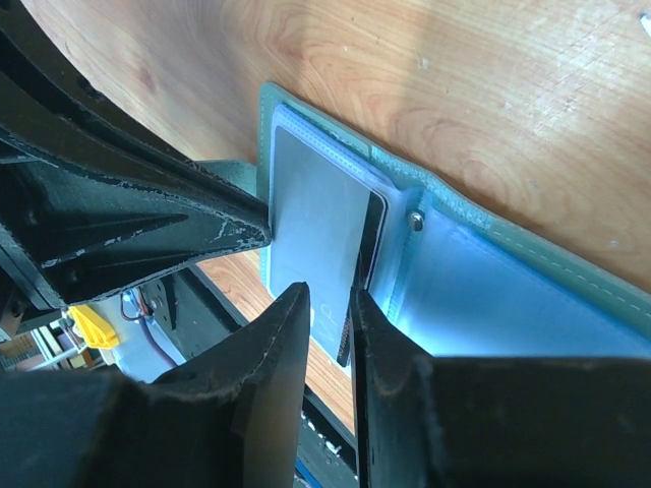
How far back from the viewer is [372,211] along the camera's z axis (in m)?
0.13

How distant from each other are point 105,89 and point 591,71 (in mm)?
301

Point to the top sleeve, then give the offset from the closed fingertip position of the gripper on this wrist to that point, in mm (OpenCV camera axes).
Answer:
(320, 219), offset (-3, -26, 5)

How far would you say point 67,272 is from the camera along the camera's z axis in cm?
16.3

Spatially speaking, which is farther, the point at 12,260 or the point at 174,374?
the point at 12,260

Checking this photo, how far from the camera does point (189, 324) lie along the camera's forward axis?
0.36m

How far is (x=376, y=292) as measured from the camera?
0.483 ft

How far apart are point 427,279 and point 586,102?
0.06 m

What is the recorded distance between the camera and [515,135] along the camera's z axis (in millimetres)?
100

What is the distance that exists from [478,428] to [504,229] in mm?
87

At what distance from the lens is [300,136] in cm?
14.9

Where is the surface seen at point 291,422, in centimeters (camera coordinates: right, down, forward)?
(-0.9, 4.8, 11.8)

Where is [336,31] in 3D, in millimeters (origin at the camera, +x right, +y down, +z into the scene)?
(3, -63, 128)

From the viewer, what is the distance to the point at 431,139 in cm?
11.8

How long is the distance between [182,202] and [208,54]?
0.07 m

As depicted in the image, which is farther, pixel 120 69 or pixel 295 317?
pixel 120 69

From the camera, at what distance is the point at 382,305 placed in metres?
0.15

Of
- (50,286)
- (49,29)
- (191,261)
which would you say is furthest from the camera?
(49,29)
